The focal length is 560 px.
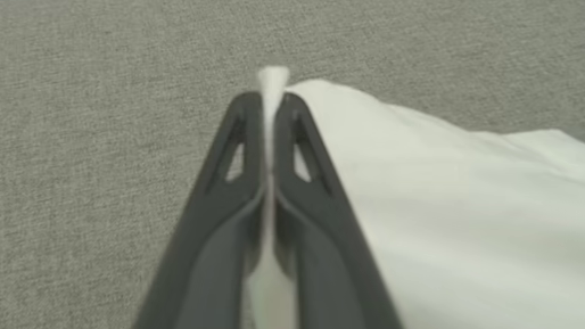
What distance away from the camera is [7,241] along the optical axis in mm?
180

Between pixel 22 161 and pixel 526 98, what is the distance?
197 mm

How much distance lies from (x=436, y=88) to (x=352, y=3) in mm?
60

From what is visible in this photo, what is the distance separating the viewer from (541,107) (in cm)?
22.8

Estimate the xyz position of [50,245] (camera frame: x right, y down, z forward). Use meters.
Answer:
(-0.079, 0.026, 0.181)

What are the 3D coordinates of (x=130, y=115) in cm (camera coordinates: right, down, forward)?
(-6.2, -1.9, 21.0)

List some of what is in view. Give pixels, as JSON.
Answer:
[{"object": "white sleeve", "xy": [489, 235]}]

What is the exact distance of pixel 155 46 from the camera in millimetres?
232

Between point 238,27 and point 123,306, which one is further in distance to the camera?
point 238,27

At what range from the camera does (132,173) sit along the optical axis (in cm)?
19.7

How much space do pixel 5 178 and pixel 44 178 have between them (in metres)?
0.01

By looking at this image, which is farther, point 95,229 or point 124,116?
point 124,116

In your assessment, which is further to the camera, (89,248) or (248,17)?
(248,17)

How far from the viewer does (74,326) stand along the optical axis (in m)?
0.17

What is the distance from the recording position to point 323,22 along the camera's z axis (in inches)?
9.73

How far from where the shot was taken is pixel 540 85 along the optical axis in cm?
23.5

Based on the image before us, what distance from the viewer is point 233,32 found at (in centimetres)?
24.0

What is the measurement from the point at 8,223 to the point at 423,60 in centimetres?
17.3
